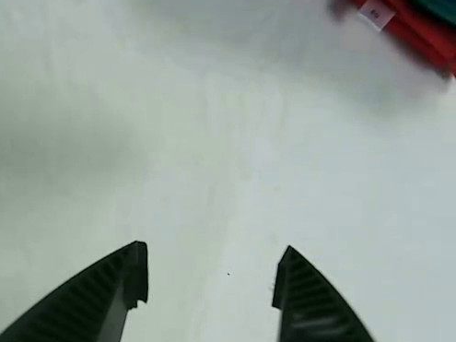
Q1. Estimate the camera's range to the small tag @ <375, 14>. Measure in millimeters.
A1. 194

